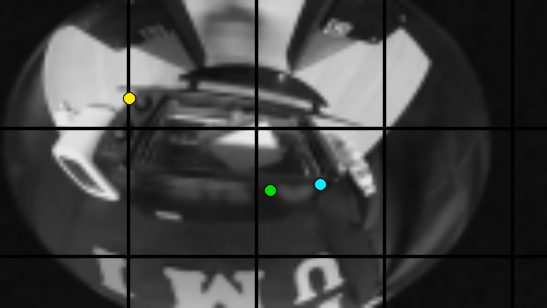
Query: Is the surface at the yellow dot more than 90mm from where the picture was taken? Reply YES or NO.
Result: YES
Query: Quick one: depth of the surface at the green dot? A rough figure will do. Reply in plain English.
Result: Measured from the camera, the surface at the green dot is 194mm away.
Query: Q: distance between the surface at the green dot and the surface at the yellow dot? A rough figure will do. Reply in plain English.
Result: As the crow flies, the surface at the green dot to the surface at the yellow dot is 315mm.
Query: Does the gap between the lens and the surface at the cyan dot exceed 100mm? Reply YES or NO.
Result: YES
